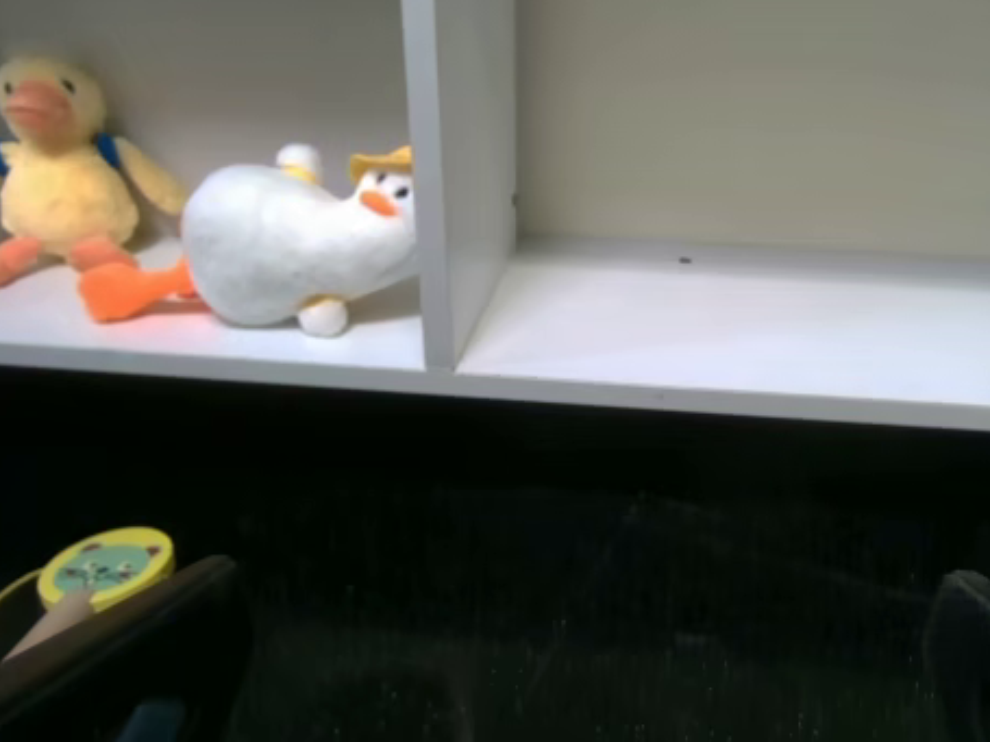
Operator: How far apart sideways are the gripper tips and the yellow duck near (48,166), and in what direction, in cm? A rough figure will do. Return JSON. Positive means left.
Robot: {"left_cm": 30}
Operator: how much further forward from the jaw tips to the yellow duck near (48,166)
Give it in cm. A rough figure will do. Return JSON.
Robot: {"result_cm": 31}
